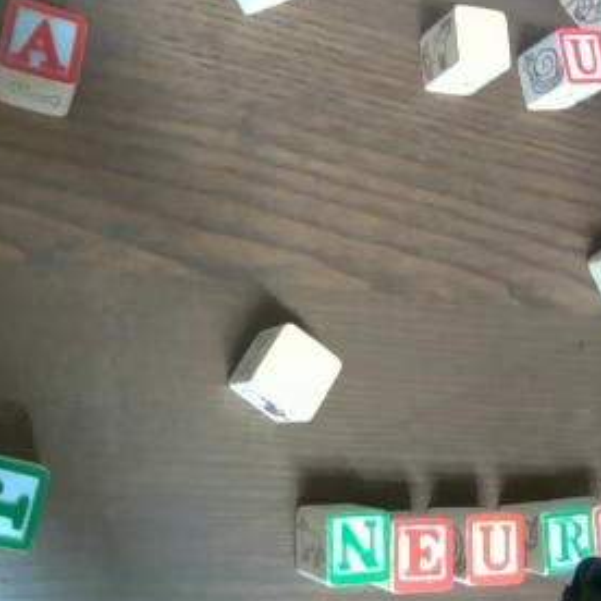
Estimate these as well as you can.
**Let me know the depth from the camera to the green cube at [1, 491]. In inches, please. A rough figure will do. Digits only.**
10

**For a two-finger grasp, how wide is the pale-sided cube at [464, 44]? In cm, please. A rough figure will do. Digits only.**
4

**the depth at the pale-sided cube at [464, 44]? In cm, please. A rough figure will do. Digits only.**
33

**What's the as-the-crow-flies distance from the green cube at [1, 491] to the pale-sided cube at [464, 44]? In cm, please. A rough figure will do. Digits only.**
29

